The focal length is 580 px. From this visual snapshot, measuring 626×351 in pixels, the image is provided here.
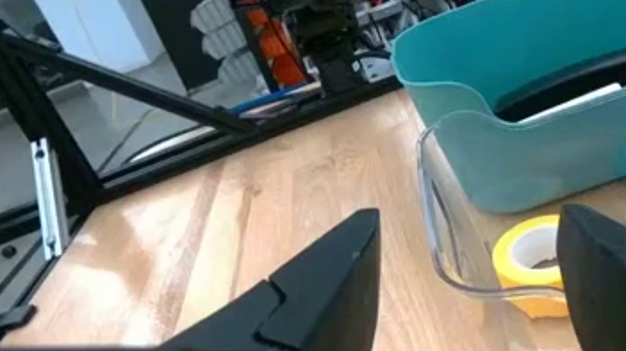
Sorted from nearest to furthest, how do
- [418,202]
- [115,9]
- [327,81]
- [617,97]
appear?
[617,97], [418,202], [327,81], [115,9]

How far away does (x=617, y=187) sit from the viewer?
354 mm

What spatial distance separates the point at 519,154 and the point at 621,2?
23.3 cm

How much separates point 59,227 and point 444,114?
476 mm

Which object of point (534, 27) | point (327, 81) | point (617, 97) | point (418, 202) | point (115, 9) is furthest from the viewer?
point (115, 9)

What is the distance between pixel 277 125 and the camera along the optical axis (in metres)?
0.70

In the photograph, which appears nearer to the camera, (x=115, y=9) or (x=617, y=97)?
(x=617, y=97)

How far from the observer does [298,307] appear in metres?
0.07

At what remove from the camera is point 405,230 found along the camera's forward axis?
0.41 meters

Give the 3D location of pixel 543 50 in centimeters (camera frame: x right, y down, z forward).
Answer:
(21.1, -11.4, 49.7)

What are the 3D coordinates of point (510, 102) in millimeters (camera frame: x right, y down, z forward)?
(169, -62, 468)

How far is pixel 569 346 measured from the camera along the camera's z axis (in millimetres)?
272

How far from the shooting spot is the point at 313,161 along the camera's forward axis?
0.57 metres

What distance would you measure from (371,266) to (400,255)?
30.5 centimetres

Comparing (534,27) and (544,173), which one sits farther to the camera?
(534,27)

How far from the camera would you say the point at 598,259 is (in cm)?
8.2

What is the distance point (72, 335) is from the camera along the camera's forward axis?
18.92 inches

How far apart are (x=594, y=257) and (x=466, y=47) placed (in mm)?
447

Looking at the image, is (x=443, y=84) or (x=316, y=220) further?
(x=316, y=220)

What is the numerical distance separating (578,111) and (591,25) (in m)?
0.20

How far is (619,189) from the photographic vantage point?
35.1 centimetres

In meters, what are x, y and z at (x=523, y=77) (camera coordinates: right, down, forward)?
(0.195, -0.090, 0.505)

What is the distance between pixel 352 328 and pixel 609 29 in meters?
0.51
